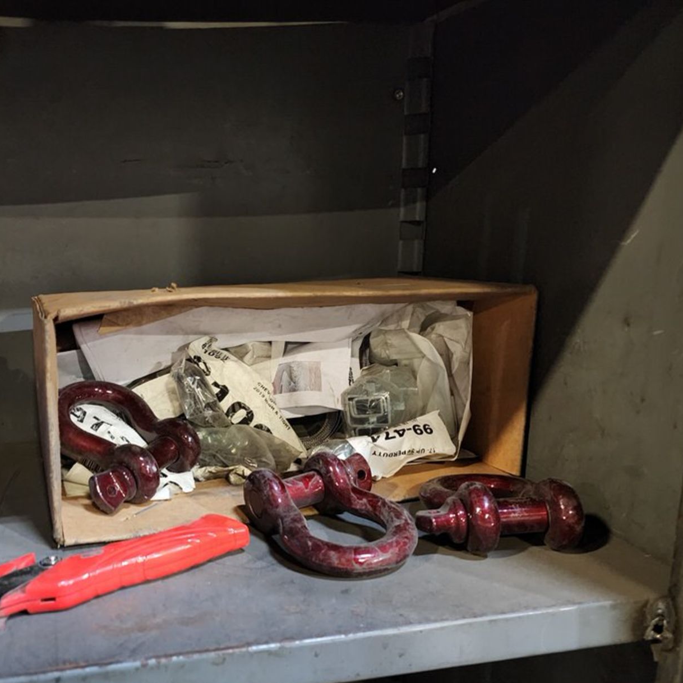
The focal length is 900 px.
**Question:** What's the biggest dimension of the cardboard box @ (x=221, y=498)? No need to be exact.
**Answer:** Approximately 292 mm.

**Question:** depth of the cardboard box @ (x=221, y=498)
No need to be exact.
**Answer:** Approximately 522 mm.

